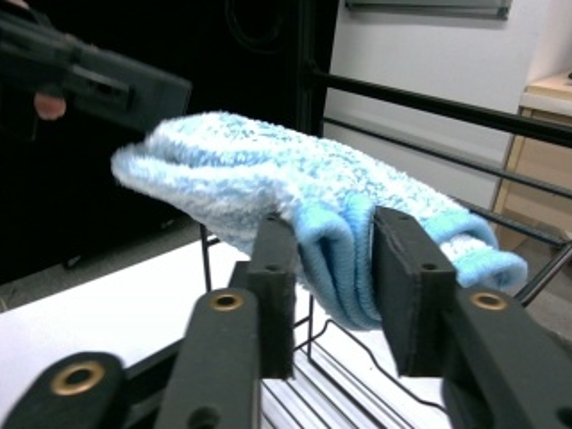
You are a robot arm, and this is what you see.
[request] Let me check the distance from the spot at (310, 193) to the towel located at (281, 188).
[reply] About 0.9 cm.
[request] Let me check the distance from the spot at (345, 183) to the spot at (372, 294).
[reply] About 2.9 cm.
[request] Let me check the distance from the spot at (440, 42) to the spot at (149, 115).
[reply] About 136.0 cm.
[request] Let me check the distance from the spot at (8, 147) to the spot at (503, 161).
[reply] About 154.0 cm.
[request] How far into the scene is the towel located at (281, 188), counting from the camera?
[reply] The camera is 10.5 cm from the towel located at (281, 188).
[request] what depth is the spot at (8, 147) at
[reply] About 116.7 cm.
